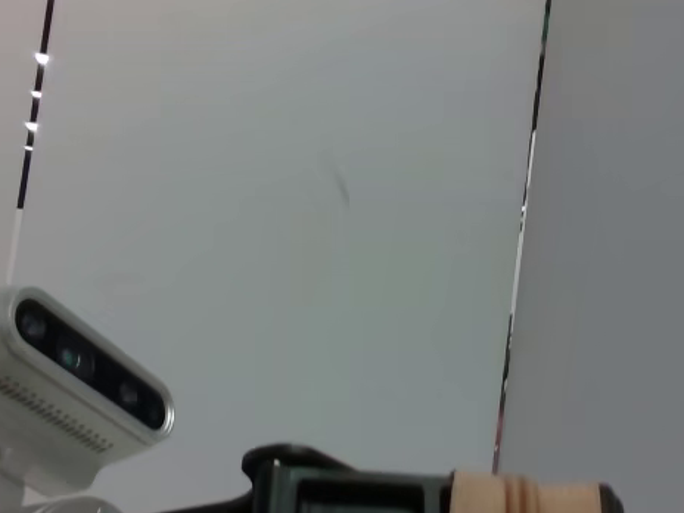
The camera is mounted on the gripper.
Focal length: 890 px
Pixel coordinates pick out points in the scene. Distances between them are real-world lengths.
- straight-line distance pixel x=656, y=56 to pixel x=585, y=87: 7.6 centimeters
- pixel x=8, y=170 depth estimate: 65.4 centimeters
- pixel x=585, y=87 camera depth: 82.1 centimeters
